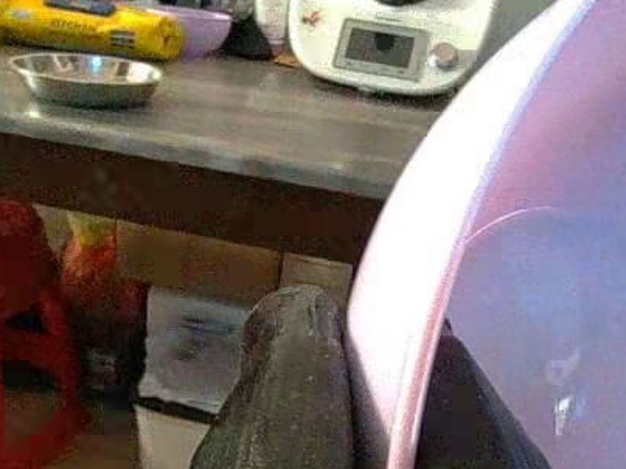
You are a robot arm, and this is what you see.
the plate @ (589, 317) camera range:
131mm
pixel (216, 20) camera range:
1004mm
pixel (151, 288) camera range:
1164mm
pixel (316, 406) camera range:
64mm
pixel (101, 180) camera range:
588mm
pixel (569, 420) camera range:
133mm
